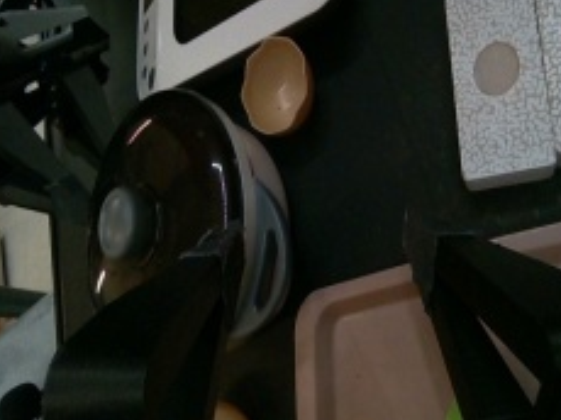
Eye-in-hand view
### is the round knob at (128, 218) over 0.01 m wide
(yes/no)
yes

